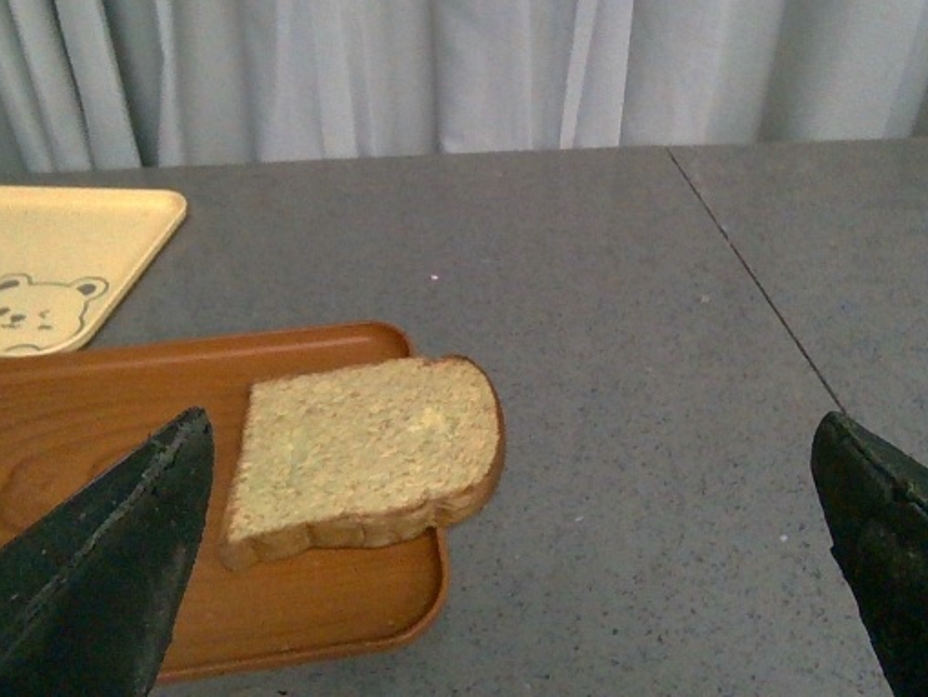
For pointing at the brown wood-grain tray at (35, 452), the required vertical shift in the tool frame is down.
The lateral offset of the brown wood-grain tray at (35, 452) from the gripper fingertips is 245 millimeters to the left.
